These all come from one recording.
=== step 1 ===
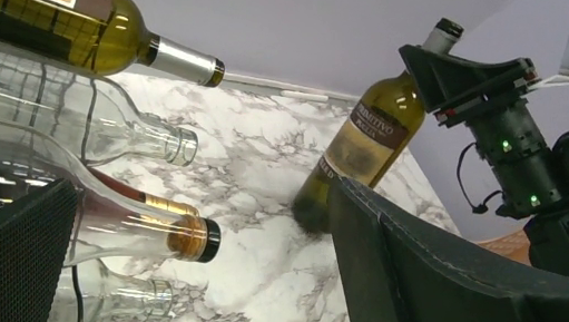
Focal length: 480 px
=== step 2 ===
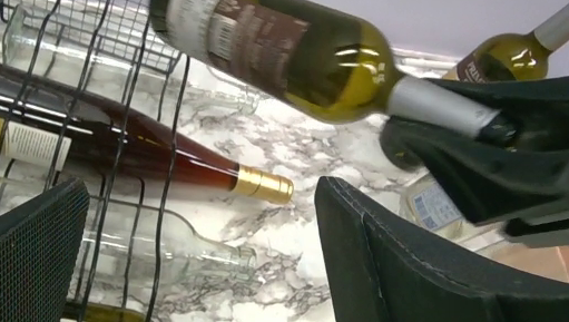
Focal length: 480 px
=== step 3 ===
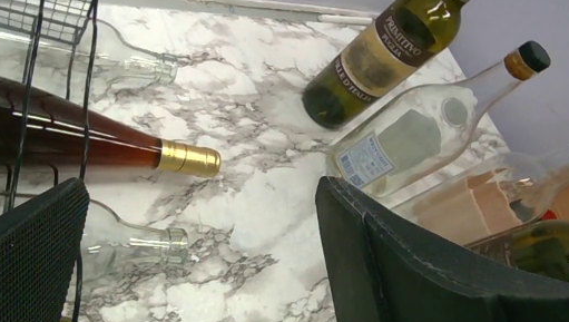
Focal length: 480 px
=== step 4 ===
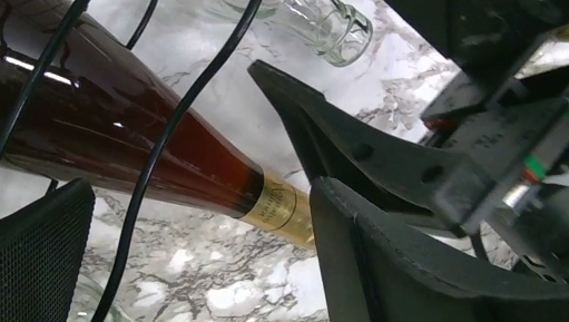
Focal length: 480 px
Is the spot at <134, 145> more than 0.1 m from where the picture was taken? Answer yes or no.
Yes.
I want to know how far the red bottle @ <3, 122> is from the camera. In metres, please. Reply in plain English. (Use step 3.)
Somewhere near 0.334 m.
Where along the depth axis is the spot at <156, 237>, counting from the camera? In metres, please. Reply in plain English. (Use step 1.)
About 0.296 m.
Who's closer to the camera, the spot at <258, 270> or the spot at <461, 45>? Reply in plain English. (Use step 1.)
I'd say the spot at <258, 270>.
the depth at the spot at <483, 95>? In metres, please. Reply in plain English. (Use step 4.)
Looks like 0.220 m.
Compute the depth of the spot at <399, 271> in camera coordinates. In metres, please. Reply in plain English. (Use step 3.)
The depth is 0.092 m.
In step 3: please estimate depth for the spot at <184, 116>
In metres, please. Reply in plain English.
The spot at <184, 116> sits about 0.517 m away.
